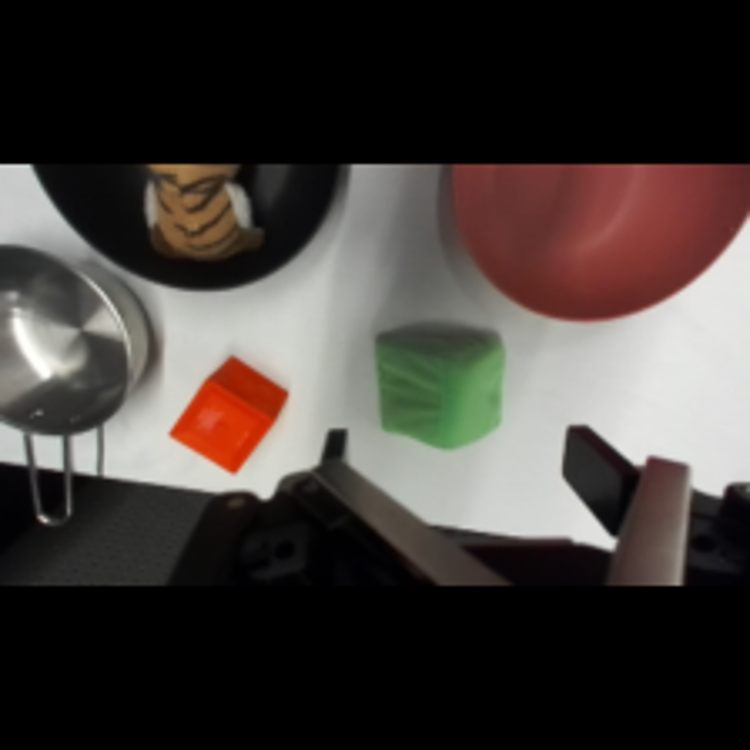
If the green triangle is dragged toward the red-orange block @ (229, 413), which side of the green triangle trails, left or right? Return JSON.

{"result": "right"}

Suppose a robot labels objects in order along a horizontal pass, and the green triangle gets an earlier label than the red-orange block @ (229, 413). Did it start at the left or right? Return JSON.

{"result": "right"}

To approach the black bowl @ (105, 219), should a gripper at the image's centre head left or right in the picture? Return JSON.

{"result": "left"}

